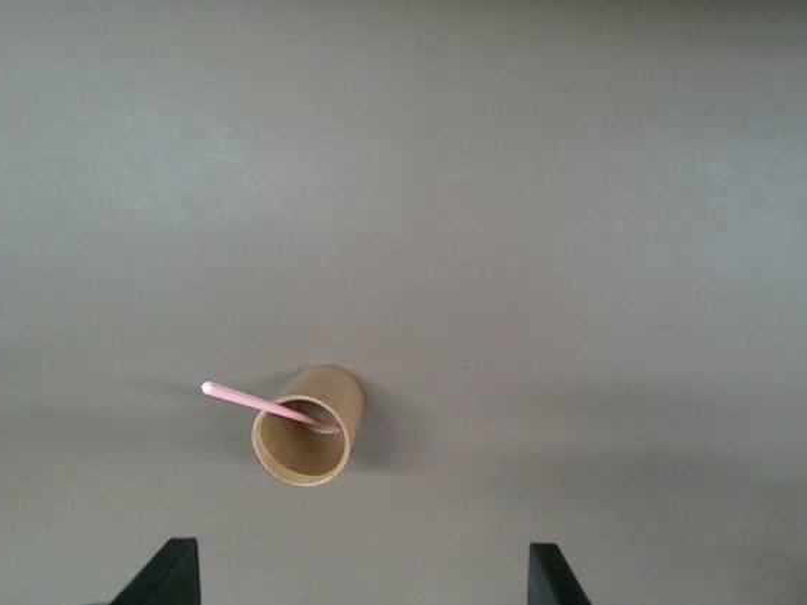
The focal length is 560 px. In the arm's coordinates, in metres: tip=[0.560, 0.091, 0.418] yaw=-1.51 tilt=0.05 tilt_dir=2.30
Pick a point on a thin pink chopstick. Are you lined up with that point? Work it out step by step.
Thin pink chopstick: pixel (251, 402)
Going straight down, the gripper lands at: (406, 349)
Offset right in the image ≈ -0.112 m
Offset up in the image ≈ -0.015 m
Image right, in the arm's axes = (cos(yaw), sin(yaw)) = (cos(-1.51), sin(-1.51)) = (0.061, -0.998)
Image up, in the arm's axes = (-sin(yaw), cos(yaw)) = (0.998, 0.061)
Move = offset right × image right + offset up × image up = -0.112 × (0.061, -0.998) + (-0.015) × (0.998, 0.061) = (-0.022, 0.111) m
Target = tip + move = (0.560, 0.091) + (-0.022, 0.111) = (0.538, 0.202) m
Distance to move = √((-0.022)² + 0.111²) = 0.113 m
Lined up (within 0.02 m)? 0.113 ≥ 0.02, so no
